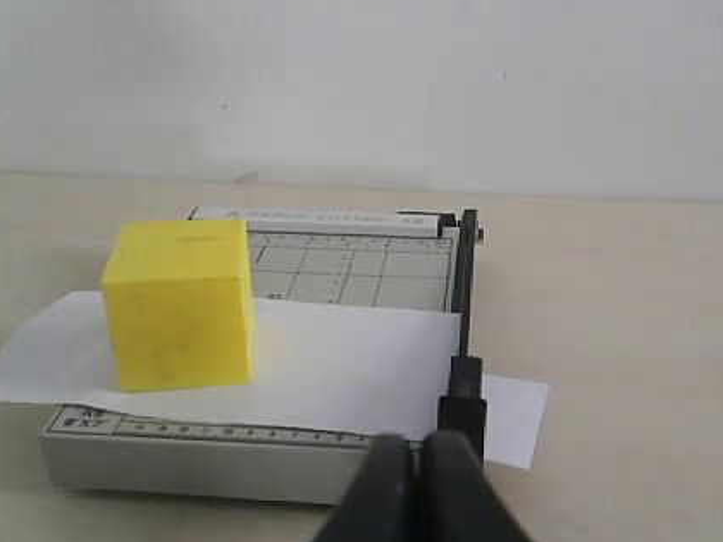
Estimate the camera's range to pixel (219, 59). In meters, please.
around 0.671 m
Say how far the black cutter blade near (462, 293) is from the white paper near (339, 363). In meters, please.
around 0.085 m
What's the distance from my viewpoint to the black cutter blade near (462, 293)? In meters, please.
around 0.463 m
